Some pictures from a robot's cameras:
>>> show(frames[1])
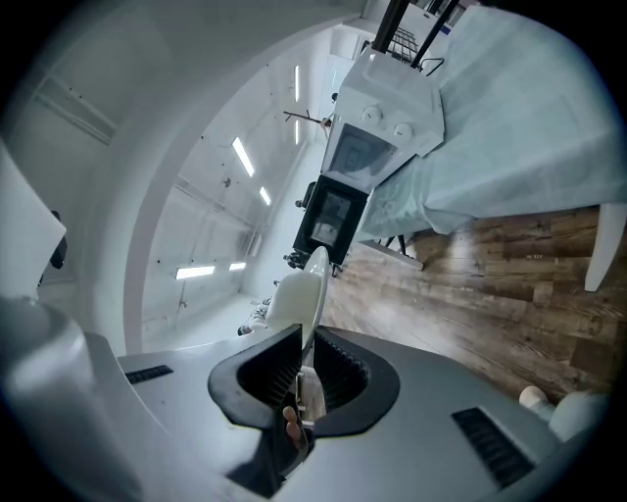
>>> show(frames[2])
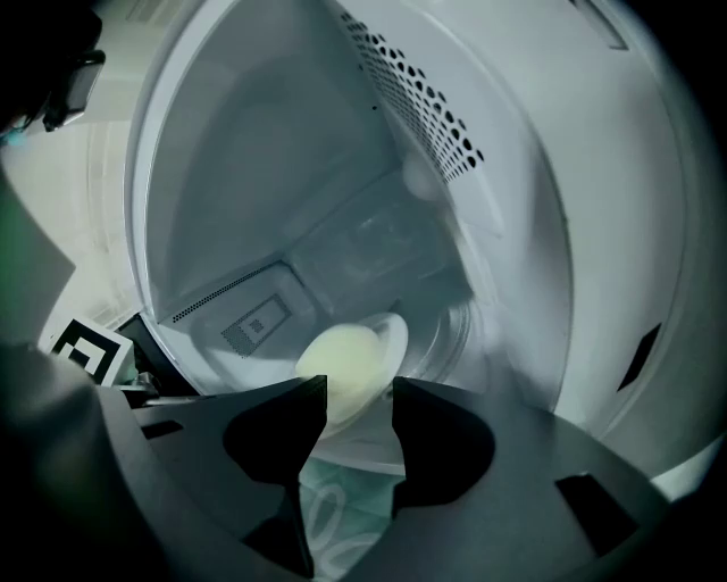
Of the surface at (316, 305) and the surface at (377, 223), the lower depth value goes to the surface at (377, 223).
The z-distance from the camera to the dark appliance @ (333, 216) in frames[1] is 648 mm.
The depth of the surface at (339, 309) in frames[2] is 345 mm.
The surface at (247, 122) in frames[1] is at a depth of 2881 mm.
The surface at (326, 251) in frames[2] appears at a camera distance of 311 mm.
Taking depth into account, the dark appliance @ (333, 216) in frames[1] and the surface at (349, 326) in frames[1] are 1803 mm apart.
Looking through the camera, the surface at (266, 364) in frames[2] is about 231 mm away.
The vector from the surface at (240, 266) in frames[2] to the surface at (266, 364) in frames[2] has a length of 155 mm.
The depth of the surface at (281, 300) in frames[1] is 135 mm.
